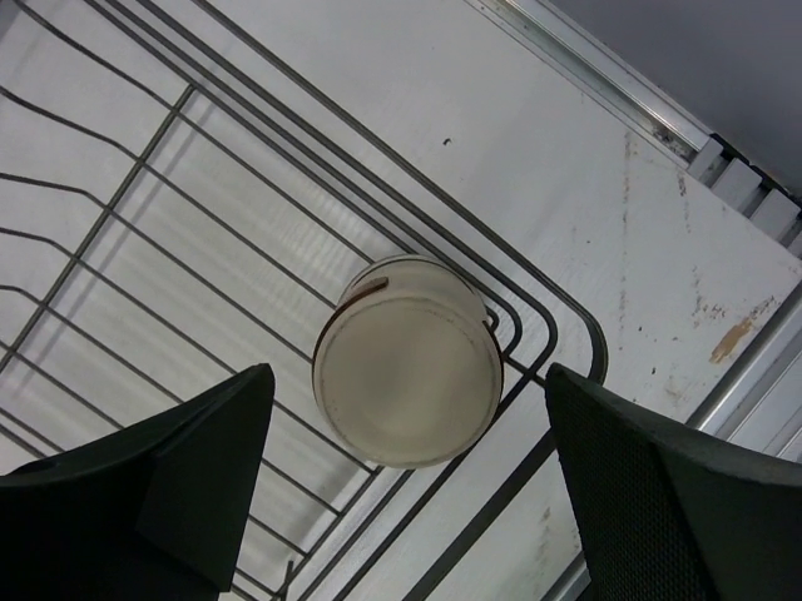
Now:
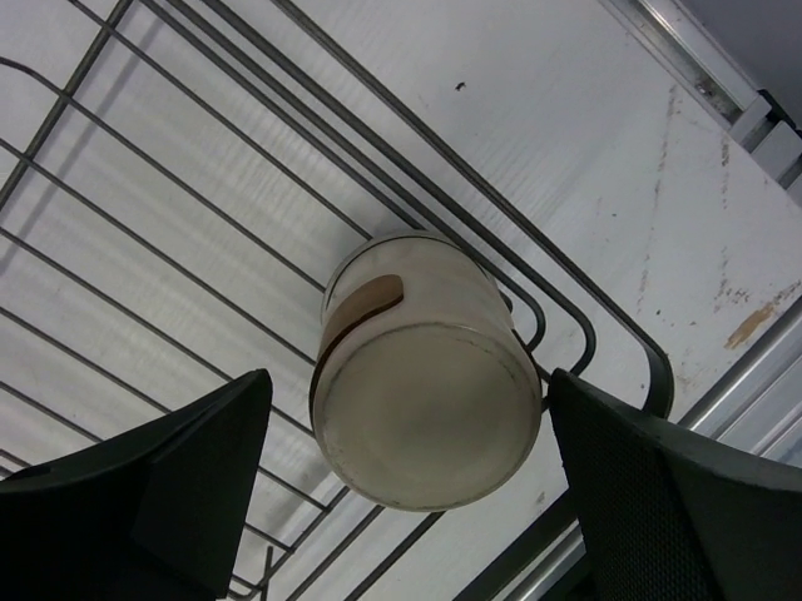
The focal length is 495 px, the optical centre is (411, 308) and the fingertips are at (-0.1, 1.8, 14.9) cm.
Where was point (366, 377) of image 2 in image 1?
[354, 344]
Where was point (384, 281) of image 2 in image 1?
[375, 279]
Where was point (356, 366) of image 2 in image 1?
[345, 334]
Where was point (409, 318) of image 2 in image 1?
[386, 296]
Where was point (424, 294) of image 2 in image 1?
[402, 283]
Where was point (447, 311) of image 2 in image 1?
[418, 290]
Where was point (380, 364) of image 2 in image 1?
[364, 334]
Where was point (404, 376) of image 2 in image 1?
[384, 343]
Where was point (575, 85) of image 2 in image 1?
[543, 136]
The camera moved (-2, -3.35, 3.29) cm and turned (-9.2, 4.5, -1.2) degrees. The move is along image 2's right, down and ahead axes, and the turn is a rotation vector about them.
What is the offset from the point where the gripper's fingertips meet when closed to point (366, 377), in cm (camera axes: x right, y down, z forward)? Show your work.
In image 1: (354, 344)
Lens distortion: small
With the camera's turn undone = (354, 344) rotated by (9.2, -4.5, 1.2) degrees = (314, 263)
Parallax in y = 263 − 377 = -114 px
Pixels from centre = 263 − 308 = -45 px
Depth = (focal length × move down − pixels from centre × move ahead) ÷ parallax = (495 × (-3.35) − (-45) × 3.29) ÷ (-114) = (-1658.25 − (-148.05)) ÷ (-114) = -1510.2 ÷ (-114) = 13.2 cm
Right of the camera = (x − centre x) × depth ÷ focal length = (366 − 411) × 13.2 ÷ 495 = -1.2 cm
Down from the camera = (y − centre y) × depth ÷ focal length = (377 − 308) × 13.2 ÷ 495 = 1.8 cm
From the fingertips = (right, down, depth) − fingertips = (-1.2, 1.8, 13.2) − (-0.1, 1.8, 14.9) = (-1.1, 0.0, -1.7) cm
Would closing now pinch that exact spot? maybe
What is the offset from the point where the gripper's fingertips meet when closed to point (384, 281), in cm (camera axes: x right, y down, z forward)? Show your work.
In image 1: (375, 279)
Lens distortion: small
With the camera's turn undone = (375, 279) rotated by (9.2, -4.5, 1.2) degrees = (336, 196)
Parallax in y = 196 − 281 = -85 px
Pixels from centre = 196 − 308 = -112 px
Depth = (focal length × move down − pixels from centre × move ahead) ÷ parallax = (495 × (-3.35) − (-112) × 3.29) ÷ (-85) = (-1658.25 − (-368.48)) ÷ (-85) = -1289.77 ÷ (-85) = 15.2 cm
Right of the camera = (x − centre x) × depth ÷ focal length = (384 − 411) × 15.2 ÷ 495 = -0.8 cm
Down from the camera = (y − centre y) × depth ÷ focal length = (281 − 308) × 15.2 ÷ 495 = -0.8 cm
From the fingertips = (right, down, depth) − fingertips = (-0.8, -0.8, 15.2) − (-0.1, 1.8, 14.9) = (-0.7, -2.6, 0.3) cm
Would closing now pinch that exact spot? no
